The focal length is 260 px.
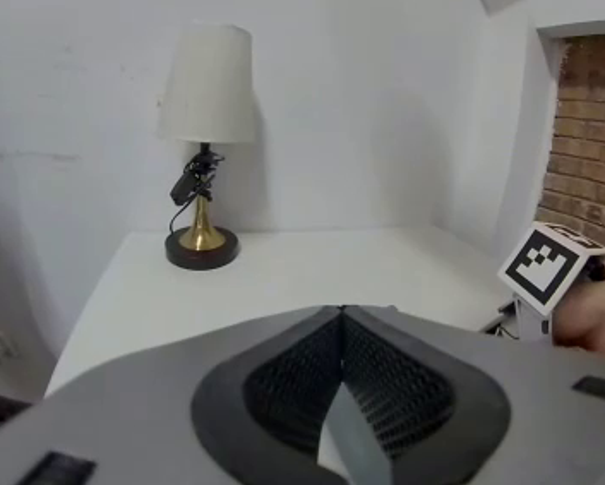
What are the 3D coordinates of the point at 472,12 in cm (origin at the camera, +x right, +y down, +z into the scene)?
(53.0, -70.1, 48.8)

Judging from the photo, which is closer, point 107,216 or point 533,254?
point 533,254

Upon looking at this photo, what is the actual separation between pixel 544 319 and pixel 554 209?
0.77 meters

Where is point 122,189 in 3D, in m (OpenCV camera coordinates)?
(-0.371, -0.089, 0.481)

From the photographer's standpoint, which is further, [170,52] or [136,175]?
[136,175]

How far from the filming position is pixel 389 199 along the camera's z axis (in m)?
0.68

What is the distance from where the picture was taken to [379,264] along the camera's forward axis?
1.717ft

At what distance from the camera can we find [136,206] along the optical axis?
19.82 inches

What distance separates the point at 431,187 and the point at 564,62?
2.198 feet

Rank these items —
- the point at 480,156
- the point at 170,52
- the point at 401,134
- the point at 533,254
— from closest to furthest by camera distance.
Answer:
the point at 533,254 < the point at 170,52 < the point at 401,134 < the point at 480,156

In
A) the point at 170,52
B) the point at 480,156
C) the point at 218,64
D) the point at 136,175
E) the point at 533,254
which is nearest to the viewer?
the point at 533,254

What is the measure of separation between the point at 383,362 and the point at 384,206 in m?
0.65

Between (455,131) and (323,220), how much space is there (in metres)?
0.50

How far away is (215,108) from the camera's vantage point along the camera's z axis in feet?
1.08

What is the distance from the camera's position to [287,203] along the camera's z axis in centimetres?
59.6

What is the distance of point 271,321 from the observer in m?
0.10

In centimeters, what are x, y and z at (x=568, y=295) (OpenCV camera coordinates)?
(21.7, 6.2, 15.7)

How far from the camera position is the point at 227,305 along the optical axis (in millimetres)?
377

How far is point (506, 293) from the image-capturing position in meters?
0.43

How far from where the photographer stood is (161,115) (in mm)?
341

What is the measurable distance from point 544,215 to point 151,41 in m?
1.19

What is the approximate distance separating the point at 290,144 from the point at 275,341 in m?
0.52

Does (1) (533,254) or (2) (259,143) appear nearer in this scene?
(1) (533,254)
